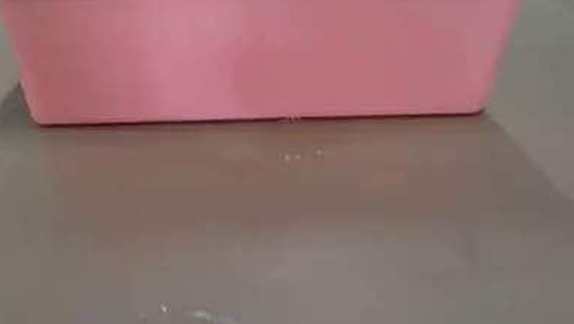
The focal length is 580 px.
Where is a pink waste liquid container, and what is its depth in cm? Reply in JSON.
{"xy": [255, 36], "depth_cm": 34.0}
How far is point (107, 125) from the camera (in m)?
0.38
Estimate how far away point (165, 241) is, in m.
0.27
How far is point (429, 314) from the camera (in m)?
0.23
